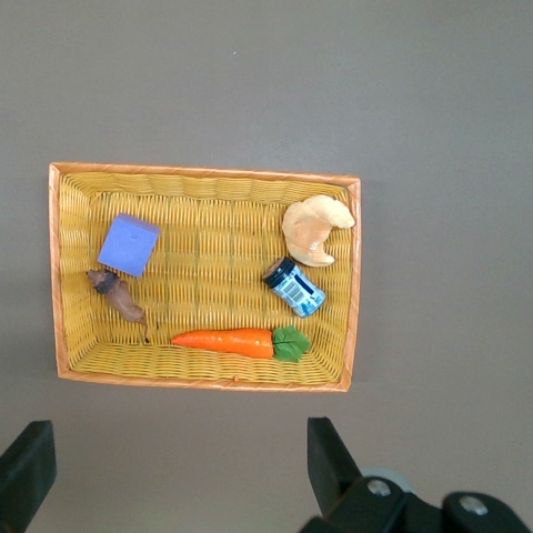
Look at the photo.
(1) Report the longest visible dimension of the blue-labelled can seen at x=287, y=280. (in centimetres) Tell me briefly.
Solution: It measures roughly 8.5 centimetres.
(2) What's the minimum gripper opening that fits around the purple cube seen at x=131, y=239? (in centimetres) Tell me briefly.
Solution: 5.8 centimetres, roughly.
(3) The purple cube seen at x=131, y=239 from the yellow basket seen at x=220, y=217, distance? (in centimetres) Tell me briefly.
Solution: Roughly 13.1 centimetres in a straight line.
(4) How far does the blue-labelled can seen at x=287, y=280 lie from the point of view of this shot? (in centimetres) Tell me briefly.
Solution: I'd estimate 56.6 centimetres.
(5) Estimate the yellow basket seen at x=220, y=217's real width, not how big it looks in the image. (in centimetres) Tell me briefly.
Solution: Around 39.4 centimetres, I'd say.
